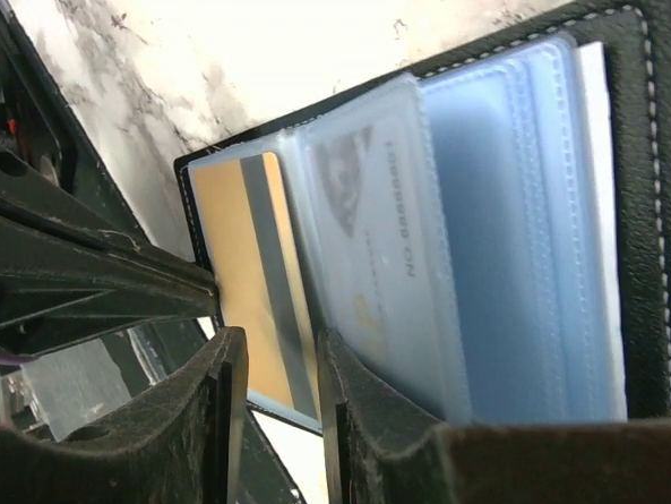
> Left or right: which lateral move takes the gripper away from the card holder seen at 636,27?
left
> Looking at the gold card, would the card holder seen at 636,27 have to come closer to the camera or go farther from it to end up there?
farther
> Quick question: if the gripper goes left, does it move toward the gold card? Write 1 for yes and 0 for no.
1
